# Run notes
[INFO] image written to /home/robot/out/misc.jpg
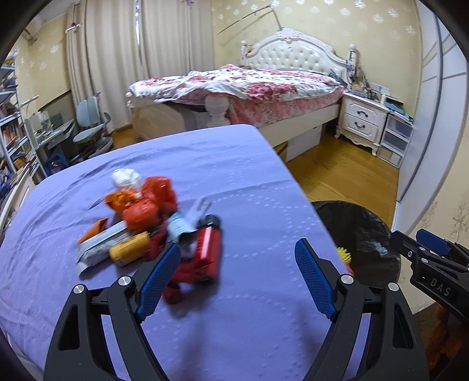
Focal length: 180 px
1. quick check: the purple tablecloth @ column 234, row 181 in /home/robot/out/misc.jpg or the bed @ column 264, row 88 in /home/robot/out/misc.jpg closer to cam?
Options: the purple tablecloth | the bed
the purple tablecloth
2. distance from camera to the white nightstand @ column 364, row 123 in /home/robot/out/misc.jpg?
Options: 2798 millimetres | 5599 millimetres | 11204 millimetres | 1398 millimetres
1398 millimetres
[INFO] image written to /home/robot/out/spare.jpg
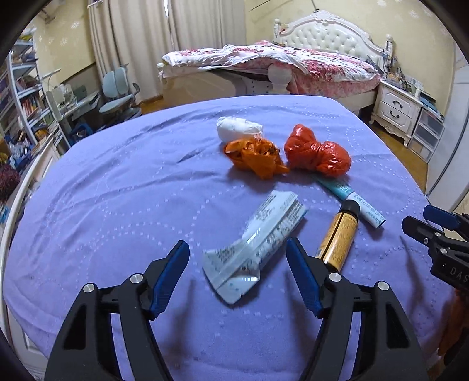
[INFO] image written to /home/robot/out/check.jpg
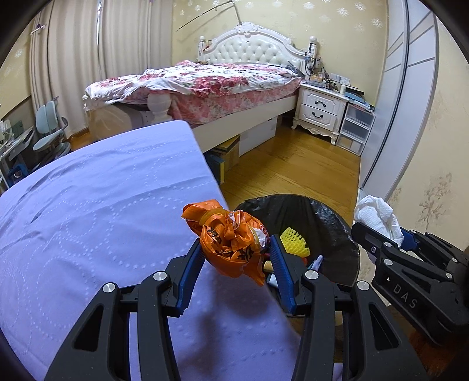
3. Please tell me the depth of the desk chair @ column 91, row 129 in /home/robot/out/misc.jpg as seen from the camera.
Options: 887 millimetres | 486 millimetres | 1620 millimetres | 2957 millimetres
1620 millimetres
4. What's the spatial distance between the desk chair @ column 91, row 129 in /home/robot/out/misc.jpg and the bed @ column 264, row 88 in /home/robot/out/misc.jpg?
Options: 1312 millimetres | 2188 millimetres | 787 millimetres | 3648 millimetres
2188 millimetres
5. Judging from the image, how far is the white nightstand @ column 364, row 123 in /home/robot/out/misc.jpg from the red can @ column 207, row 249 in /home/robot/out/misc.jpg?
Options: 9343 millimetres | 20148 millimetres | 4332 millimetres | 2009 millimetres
2009 millimetres
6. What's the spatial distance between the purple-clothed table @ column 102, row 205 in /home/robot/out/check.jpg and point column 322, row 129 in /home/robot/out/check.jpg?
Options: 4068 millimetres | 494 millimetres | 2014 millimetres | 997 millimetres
2014 millimetres
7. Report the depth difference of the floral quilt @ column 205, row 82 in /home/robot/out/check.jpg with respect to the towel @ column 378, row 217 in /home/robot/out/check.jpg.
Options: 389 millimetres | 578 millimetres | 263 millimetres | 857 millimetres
578 millimetres
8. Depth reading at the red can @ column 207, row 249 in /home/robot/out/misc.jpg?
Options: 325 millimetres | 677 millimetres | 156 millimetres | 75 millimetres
156 millimetres
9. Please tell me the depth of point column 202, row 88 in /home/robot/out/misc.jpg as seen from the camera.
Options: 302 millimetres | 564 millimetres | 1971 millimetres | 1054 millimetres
564 millimetres
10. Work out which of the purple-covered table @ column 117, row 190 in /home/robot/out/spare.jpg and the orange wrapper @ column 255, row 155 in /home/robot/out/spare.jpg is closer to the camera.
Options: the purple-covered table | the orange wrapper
the orange wrapper
